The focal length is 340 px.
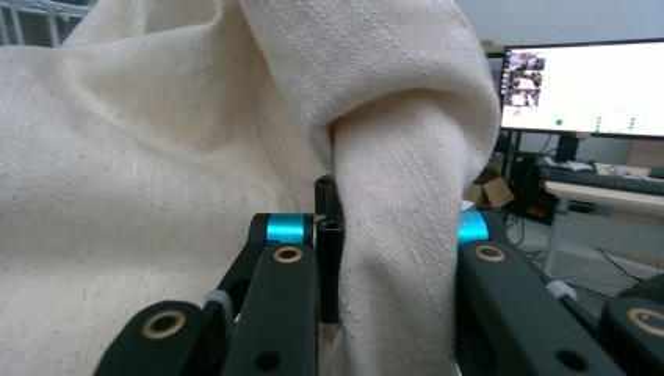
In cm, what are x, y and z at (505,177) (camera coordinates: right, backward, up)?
(142.7, -279.7, 7.9)

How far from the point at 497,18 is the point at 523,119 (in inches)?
73.66

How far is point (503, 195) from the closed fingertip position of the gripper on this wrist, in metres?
2.842

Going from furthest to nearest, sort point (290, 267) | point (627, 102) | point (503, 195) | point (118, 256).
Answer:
point (503, 195) → point (627, 102) → point (118, 256) → point (290, 267)

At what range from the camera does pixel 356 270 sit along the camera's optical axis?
0.235ft

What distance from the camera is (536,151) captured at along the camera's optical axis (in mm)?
2826

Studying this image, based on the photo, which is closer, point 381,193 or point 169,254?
point 381,193

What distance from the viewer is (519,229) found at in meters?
2.540

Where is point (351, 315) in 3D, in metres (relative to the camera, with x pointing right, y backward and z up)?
(0.004, -0.072, -0.027)

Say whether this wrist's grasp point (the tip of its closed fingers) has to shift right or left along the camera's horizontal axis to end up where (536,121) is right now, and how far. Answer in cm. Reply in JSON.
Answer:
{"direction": "right", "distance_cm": 90.7}

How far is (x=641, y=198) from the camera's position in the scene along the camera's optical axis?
1.135 meters

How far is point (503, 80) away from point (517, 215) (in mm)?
1558

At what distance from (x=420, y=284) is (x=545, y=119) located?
1.728 meters

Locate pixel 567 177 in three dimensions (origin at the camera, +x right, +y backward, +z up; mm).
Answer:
(914, -1310, 37)

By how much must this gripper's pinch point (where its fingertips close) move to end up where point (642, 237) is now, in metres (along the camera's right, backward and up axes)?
(1.373, -1.390, -0.216)

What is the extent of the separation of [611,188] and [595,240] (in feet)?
1.603

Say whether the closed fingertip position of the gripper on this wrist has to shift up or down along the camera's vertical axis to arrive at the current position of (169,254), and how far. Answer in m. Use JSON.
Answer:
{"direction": "down", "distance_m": 0.023}

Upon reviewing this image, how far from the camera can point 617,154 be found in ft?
6.769

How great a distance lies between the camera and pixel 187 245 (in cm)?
15.0

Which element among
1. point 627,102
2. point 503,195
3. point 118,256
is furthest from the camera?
point 503,195

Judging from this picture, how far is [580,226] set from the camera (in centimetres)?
160.7

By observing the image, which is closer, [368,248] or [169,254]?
[368,248]

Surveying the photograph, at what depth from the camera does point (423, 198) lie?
72 millimetres

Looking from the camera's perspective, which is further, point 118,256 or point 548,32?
point 548,32

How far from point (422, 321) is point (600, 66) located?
173.2 cm

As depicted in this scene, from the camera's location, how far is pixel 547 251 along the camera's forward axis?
1681mm
